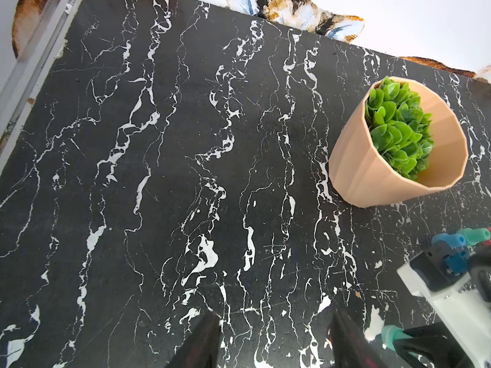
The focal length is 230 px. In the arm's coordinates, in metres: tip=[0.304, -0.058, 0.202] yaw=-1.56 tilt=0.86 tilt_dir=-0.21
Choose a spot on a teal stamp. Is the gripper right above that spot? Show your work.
Teal stamp: at (391, 334)
Where the gripper would land: (238, 301)
Error right in the picture ≈ 0.189 m
Error up in the picture ≈ -0.037 m
Picture right, in the arm's axes = (cos(yaw), sin(yaw)) = (cos(-1.56), sin(-1.56)) = (0.011, -1.000)
Picture up, in the arm's axes = (-sin(yaw), cos(yaw)) = (1.000, 0.011)
Move = error right · picture right + error up · picture up = 0.189 · (0.011, -1.000) + (-0.037) · (1.000, 0.011) = (-0.035, -0.189) m
Target = tip + move = (0.304, -0.058) + (-0.035, -0.189) = (0.269, -0.247) m
Distance to move = √((-0.035)² + (-0.189)²) = 0.192 m
Lined up (within 0.02 m)? 0.192 ≥ 0.02, so no
